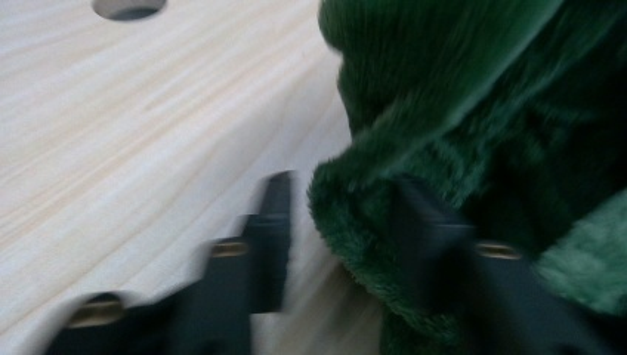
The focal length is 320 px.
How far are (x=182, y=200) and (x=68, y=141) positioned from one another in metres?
0.071

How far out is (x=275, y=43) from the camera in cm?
22.2

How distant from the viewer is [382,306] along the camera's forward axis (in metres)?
0.134

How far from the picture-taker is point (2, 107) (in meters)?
0.171

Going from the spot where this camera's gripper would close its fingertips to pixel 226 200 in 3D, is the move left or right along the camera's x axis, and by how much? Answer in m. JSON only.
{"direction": "left", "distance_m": 0.051}

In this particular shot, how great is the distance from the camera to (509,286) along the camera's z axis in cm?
5.6

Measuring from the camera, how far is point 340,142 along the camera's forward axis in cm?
18.0

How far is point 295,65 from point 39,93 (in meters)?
0.148

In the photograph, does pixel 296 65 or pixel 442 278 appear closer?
pixel 442 278

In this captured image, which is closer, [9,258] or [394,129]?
[394,129]

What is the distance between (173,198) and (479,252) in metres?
0.132

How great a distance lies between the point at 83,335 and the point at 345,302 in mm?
100

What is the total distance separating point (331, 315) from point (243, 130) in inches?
4.15

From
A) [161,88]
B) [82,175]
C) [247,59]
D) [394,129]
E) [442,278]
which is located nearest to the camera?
[442,278]

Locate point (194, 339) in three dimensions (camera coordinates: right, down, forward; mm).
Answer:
(-18, 24, 47)

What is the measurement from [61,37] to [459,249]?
0.259 metres

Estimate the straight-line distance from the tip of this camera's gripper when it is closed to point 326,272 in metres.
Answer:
0.043

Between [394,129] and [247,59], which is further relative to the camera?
[247,59]

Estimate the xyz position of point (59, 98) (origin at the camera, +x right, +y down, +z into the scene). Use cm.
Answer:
(-14.2, -4.4, 17.8)

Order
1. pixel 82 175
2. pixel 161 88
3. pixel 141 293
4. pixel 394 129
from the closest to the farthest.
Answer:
1. pixel 394 129
2. pixel 141 293
3. pixel 82 175
4. pixel 161 88

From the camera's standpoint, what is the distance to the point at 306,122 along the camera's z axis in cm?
18.6

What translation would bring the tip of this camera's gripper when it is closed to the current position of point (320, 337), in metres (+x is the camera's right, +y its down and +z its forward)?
(-0.007, 0.055, 0.012)

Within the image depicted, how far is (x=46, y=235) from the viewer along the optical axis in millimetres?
136

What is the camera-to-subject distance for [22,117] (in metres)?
0.168

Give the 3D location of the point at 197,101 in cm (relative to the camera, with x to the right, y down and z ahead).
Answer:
(-6.8, -4.5, 18.7)

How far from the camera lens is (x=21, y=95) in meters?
0.176

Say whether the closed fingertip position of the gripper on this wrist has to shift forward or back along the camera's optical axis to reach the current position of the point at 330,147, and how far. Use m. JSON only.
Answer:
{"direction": "forward", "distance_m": 0.064}
